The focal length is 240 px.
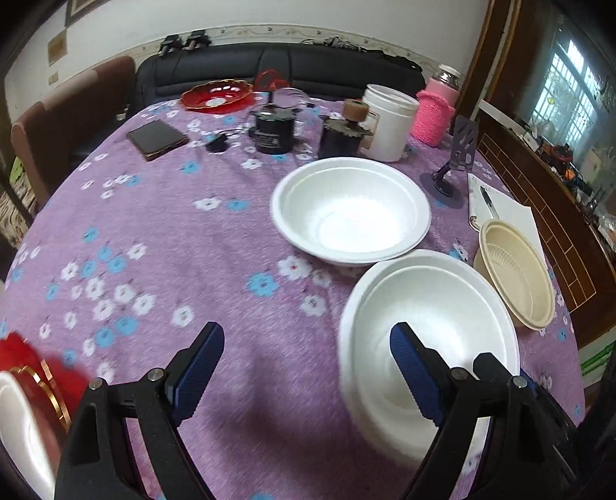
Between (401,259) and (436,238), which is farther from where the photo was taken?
(436,238)

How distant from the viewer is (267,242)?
0.212 m

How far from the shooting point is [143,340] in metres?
0.144

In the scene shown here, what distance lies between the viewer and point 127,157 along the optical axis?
27.4cm

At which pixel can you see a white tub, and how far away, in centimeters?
(389,121), 27.6 centimeters

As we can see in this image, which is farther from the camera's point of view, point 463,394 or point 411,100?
point 411,100

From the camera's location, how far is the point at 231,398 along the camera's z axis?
13.5 cm

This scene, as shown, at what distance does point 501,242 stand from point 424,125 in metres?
0.294

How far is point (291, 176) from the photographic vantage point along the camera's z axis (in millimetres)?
209

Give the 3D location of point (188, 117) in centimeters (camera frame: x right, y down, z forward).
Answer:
(-22.9, -27.3, 35.2)

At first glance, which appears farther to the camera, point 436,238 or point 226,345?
point 436,238

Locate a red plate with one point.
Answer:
(23, 385)

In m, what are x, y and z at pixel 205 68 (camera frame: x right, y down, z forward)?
(-0.561, -1.051, 0.889)

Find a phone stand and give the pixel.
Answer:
(454, 162)

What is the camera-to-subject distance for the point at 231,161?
0.283 meters

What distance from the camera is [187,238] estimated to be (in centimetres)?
20.4

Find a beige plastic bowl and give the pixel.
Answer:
(516, 275)

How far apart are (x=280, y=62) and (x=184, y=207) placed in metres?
1.225

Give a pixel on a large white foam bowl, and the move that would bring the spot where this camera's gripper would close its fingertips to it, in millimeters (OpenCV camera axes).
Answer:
(431, 331), offset (108, 28, 48)

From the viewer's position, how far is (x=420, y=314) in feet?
0.593

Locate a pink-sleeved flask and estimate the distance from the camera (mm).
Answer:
(437, 108), 342 mm

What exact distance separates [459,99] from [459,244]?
1.508 metres

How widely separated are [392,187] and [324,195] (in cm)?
7.1
